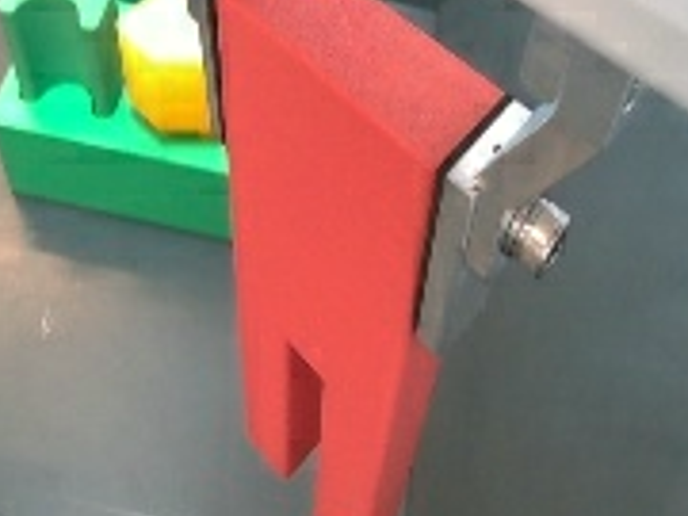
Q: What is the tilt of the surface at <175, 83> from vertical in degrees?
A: 3°
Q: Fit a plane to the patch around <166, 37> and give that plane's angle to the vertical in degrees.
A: 83°
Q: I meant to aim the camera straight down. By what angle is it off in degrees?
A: 40°
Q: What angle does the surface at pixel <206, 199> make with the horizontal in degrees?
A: 90°
